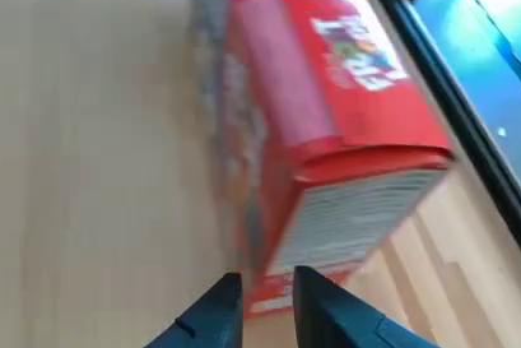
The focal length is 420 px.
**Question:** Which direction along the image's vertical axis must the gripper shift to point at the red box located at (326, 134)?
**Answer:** up

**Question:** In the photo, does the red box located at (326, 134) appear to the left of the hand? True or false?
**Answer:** false

